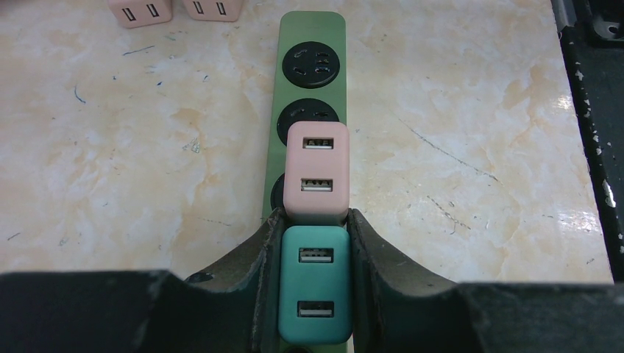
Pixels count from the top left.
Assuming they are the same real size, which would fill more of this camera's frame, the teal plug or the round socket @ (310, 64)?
the teal plug

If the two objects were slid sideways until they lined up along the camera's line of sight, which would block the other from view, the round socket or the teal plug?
the teal plug

